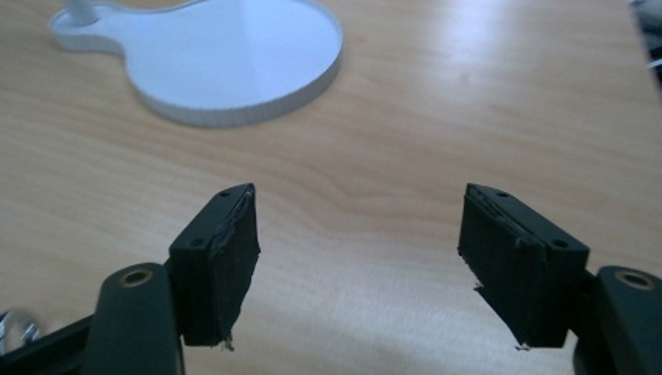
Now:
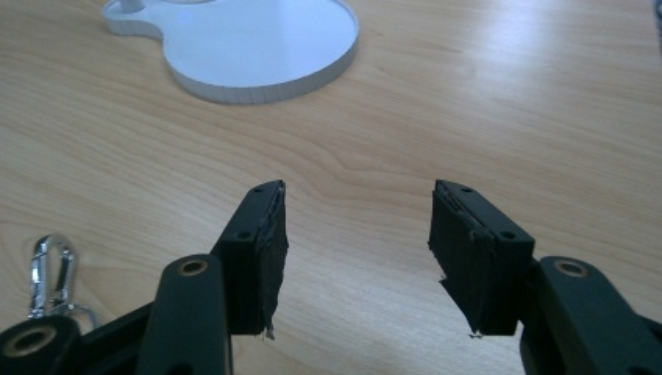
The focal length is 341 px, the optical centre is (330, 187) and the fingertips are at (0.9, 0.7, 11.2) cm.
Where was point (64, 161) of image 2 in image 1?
[19, 208]
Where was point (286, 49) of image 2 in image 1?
[262, 61]
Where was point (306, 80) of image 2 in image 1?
[294, 96]
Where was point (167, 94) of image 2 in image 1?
[136, 120]
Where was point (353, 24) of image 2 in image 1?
[336, 30]
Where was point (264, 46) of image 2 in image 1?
[241, 59]
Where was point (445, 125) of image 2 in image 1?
[446, 139]
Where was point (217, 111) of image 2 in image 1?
[196, 137]
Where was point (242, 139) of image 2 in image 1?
[228, 168]
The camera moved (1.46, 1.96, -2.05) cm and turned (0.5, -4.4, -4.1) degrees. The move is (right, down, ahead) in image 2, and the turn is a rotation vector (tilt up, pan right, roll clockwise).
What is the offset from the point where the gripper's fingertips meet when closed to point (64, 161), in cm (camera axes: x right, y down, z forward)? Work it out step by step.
Match in image 1: (19, 208)
Lens distortion: small
With the camera's turn undone = (19, 208) rotated by (-0.5, 4.4, 4.1) degrees = (63, 190)
Disparity in y = 190 − 161 = 29 px
Pixels from centre = 190 − 187 = 3 px
Depth = (focal length × move down − pixels from centre × move ahead) ÷ disparity = (341 × 1.96 − 3 × (-2.05)) ÷ 29 = (668.36 − (-6.15)) ÷ 29 = 674.51 ÷ 29 = 23.3 cm
Right of the camera ≈ -18.4 cm
Down from the camera ≈ -1.8 cm
From the fingertips = (right, down, depth) − fingertips = (-18.4, -1.8, 23.3) − (0.9, 0.7, 11.2) = (-19.3, -2.5, 12.1) cm
Between the fingers? no
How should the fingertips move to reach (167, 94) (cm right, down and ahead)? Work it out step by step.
Match in image 1: (136, 120)
Lens distortion: small
With the camera's turn undone = (136, 120) rotated by (-0.5, 4.4, 4.1) degrees = (174, 113)
Disparity in y = 113 − 94 = 19 px
Pixels from centre = 113 − 187 = -74 px
Depth = (focal length × move down − pixels from centre × move ahead) ÷ disparity = (341 × 1.96 − (-74) × (-2.05)) ÷ 19 = (668.36 − 151.7) ÷ 19 = 516.66 ÷ 19 = 27.2 cm
Right of the camera = (x − centre x) × depth ÷ focal length = (167 − 330) × 27.2 ÷ 341 = -13.0 cm
Down from the camera = (y − centre y) × depth ÷ focal length = (94 − 187) × 27.2 ÷ 341 = -7.4 cm
From the fingertips = (right, down, depth) − fingertips = (-13.0, -7.4, 27.2) − (0.9, 0.7, 11.2) = (-13.9, -8.1, 16.0) cm
Between the fingers? no
